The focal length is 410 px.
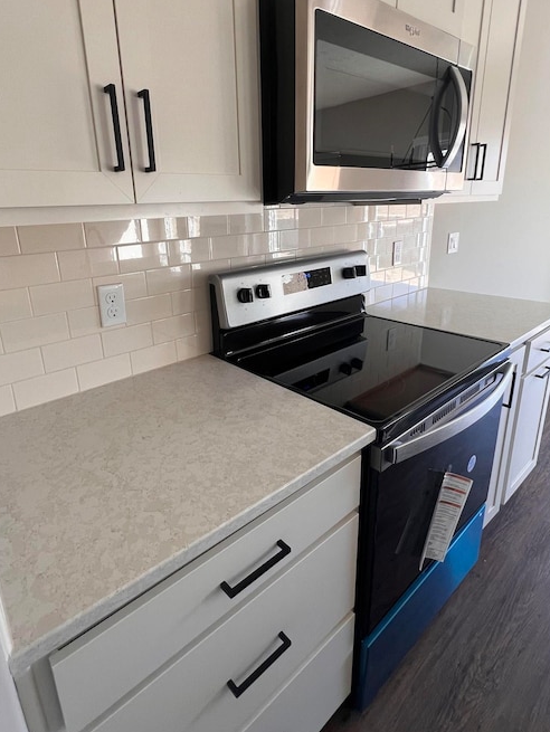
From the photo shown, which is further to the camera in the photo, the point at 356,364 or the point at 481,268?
the point at 481,268

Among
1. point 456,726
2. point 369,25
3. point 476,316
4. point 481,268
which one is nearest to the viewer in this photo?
point 369,25

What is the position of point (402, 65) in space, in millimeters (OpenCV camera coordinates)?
(333, -789, 1029)

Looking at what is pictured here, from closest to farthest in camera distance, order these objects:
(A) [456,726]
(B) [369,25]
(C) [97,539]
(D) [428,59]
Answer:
(C) [97,539]
(B) [369,25]
(D) [428,59]
(A) [456,726]

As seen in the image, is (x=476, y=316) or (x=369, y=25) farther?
(x=476, y=316)

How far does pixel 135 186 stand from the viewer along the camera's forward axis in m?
0.75

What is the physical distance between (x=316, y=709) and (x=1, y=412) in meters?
1.07

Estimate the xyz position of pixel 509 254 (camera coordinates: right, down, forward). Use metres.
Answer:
(1.64, -0.81, 2.98)

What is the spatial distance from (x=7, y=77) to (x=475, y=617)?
2.02 meters

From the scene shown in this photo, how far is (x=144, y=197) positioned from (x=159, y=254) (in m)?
0.38

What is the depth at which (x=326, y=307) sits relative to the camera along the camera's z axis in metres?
1.58

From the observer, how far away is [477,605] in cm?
166

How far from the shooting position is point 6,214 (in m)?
0.63

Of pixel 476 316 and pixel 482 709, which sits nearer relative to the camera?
pixel 482 709

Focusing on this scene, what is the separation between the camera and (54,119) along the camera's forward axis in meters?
0.63

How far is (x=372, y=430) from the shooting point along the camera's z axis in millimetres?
947

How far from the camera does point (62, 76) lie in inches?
24.4

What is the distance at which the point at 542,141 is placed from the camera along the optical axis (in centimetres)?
296

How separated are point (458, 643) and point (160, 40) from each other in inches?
75.8

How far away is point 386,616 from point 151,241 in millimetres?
1213

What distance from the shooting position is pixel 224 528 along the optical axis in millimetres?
697

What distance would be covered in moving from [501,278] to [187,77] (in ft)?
9.24

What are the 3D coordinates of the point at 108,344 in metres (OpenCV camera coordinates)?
(-0.46, -0.06, 1.12)
